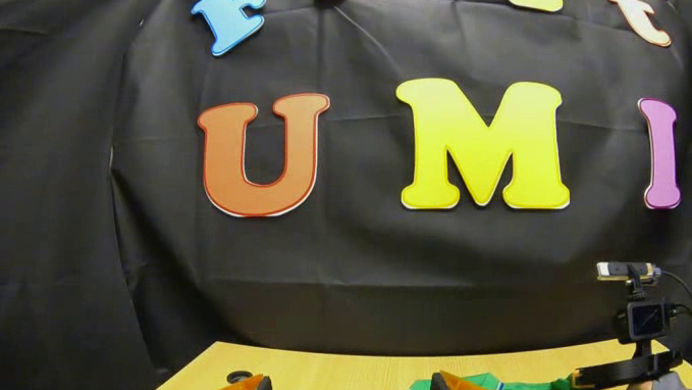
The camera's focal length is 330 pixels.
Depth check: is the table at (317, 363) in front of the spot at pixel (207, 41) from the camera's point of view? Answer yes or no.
Yes
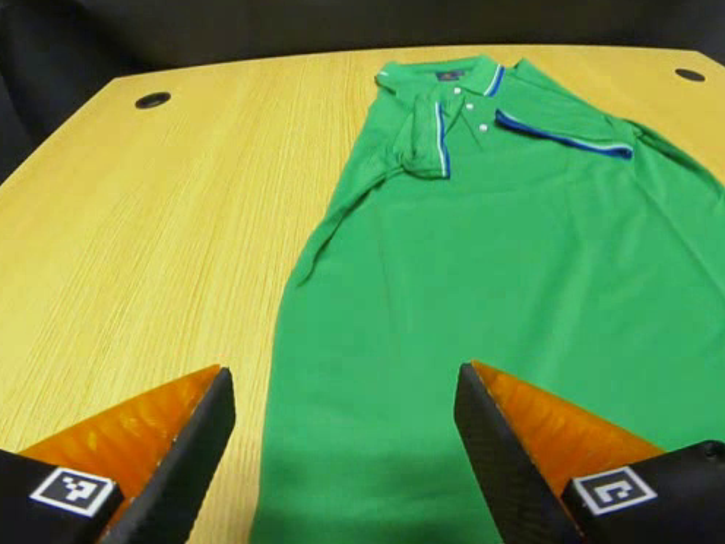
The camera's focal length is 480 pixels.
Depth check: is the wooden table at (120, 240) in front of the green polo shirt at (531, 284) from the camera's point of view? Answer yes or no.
No
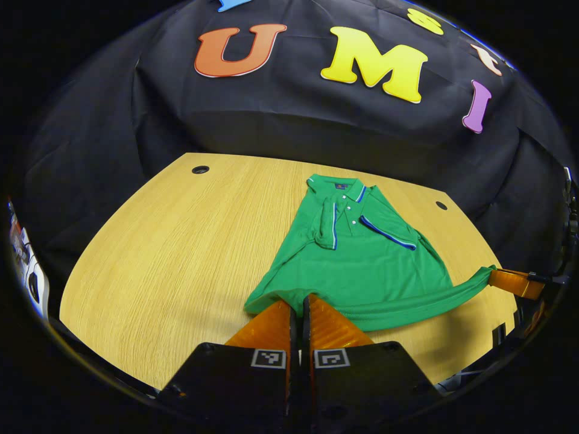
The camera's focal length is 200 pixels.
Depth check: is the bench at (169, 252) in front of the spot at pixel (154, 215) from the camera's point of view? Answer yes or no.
Yes
